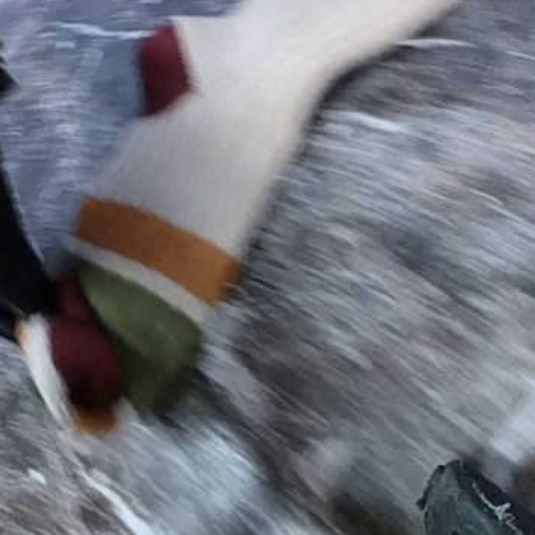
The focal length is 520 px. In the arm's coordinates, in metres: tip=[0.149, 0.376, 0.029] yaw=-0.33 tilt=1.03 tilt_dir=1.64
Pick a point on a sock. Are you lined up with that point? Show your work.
Sock: pixel (234, 82)
Where the gripper would land, going straight down: (280, 494)
Offset right in the image ≈ -0.008 m
Offset up in the image ≈ 0.131 m
Image right, in the arm's axes = (cos(yaw), sin(yaw)) = (cos(-0.33), sin(-0.33)) = (0.946, -0.324)
Image up, in the arm's axes = (-sin(yaw), cos(yaw)) = (0.324, 0.946)
Move = offset right · image right + offset up · image up = -0.008 · (0.946, -0.324) + 0.131 · (0.324, 0.946) = (0.035, 0.127) m
New position = tip + move = (0.149, 0.376) + (0.035, 0.127) = (0.184, 0.503) m
Distance to move = √(0.035² + 0.127²) = 0.132 m
Lined up (within 0.02 m)? 0.132 ≥ 0.02, so no
